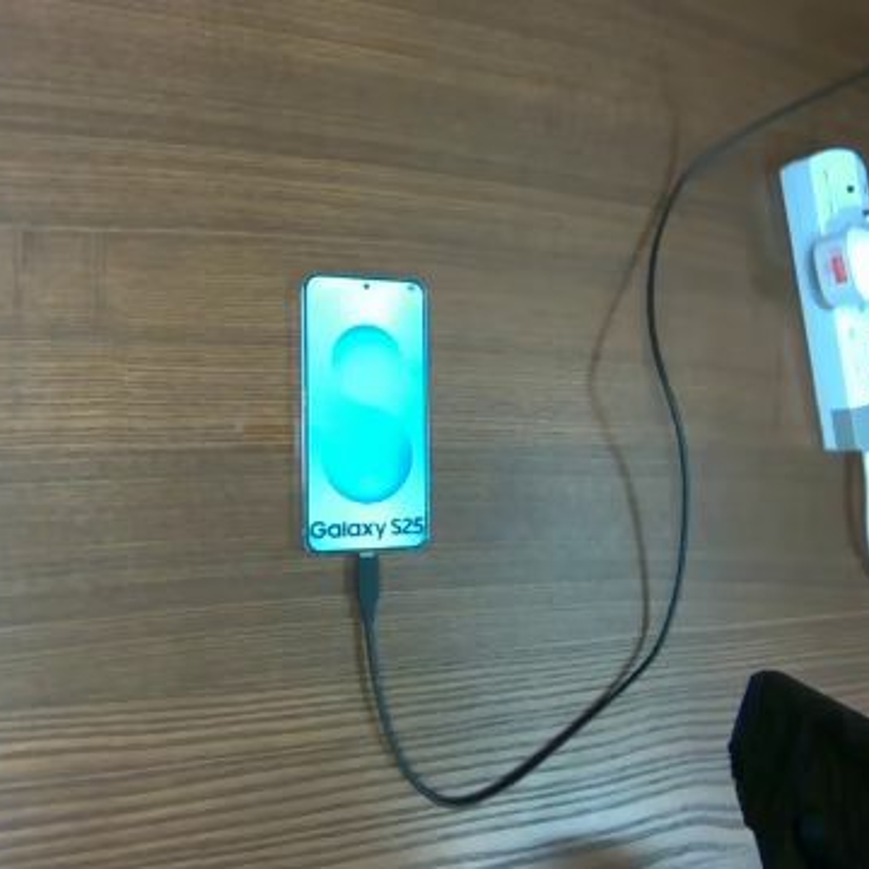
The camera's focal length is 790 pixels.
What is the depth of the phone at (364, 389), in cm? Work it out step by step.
Physical size ≈ 14.5 cm
Edges: (364, 278), (364, 551)
Size in the image = 551 - 278 = 273 px
Distance = focal length · physical size / size in the image = 790 · 14.5 / 273 = 42.0 cm
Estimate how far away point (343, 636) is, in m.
0.418
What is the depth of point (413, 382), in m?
0.428
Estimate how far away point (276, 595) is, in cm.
40.5
